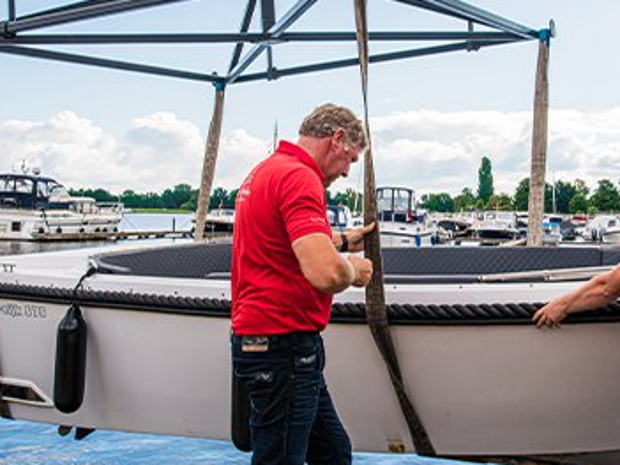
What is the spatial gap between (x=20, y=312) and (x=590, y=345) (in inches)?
120

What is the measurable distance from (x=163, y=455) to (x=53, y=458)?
0.79 meters

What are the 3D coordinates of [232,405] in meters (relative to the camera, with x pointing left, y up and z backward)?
(0.37, -0.83, -3.81)

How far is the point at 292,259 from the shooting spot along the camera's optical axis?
2680mm

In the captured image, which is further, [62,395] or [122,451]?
[122,451]

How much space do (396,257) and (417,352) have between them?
254 cm

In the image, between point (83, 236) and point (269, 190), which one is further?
point (83, 236)

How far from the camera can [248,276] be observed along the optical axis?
9.06 ft

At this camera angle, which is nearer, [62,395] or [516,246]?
[62,395]

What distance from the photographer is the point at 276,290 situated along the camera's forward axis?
269 cm

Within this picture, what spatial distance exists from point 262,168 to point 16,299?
2.34m

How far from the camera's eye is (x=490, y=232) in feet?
127

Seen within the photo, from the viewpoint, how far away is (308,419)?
9.13ft

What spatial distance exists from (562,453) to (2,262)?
3.39 metres

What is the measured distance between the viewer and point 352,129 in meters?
2.83

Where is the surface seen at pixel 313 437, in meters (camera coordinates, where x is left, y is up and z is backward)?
(-0.02, -0.79, -3.04)

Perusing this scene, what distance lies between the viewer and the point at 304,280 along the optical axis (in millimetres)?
2721

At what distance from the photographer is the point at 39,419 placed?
177 inches

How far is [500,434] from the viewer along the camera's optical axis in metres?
3.68

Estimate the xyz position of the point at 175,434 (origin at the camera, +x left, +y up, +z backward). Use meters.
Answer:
(0.70, -1.06, -4.18)

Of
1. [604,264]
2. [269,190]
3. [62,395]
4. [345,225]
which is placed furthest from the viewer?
[345,225]

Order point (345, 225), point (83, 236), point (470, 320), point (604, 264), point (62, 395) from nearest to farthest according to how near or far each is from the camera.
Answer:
point (470, 320), point (62, 395), point (604, 264), point (345, 225), point (83, 236)

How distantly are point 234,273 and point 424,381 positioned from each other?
1.25 m
